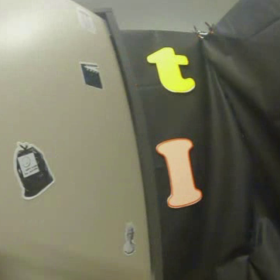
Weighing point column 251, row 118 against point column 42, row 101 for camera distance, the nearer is point column 42, row 101.
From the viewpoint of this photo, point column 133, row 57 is 39.1 inches away.
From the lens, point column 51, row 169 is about 8.1 inches away.
